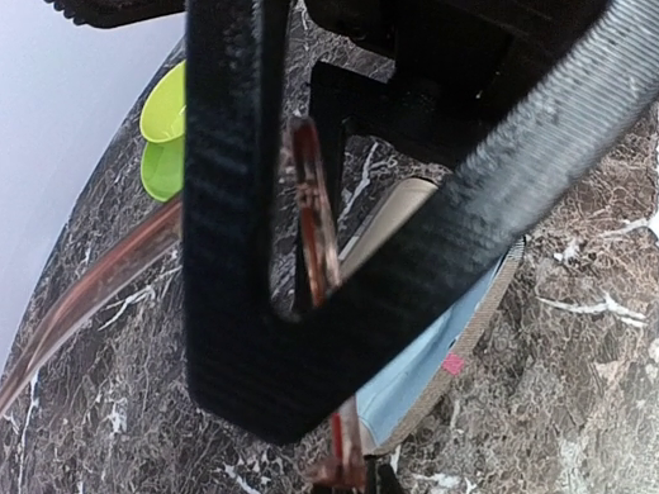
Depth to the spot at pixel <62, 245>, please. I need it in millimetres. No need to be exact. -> The spot at pixel <62, 245> sits about 469 mm away.
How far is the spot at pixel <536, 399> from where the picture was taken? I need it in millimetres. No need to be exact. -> Close to 223 mm.
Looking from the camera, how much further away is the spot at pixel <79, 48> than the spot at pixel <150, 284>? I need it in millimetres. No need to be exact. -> Depth difference is 80 mm.
